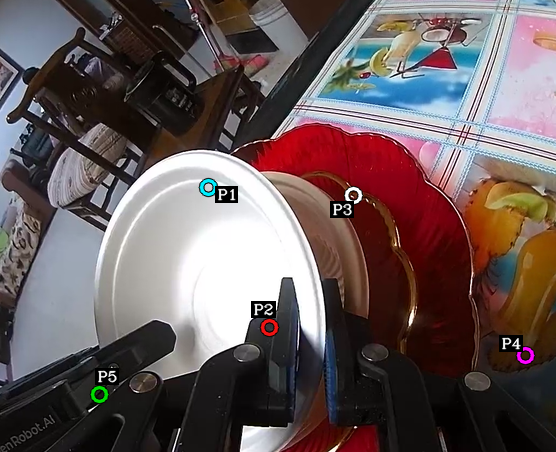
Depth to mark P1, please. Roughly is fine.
15 cm
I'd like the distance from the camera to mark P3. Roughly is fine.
16 cm
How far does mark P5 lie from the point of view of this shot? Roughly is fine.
11 cm
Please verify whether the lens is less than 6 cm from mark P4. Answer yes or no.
no
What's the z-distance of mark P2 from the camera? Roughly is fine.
9 cm
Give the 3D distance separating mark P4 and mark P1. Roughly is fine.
16 cm
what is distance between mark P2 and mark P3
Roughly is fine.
9 cm
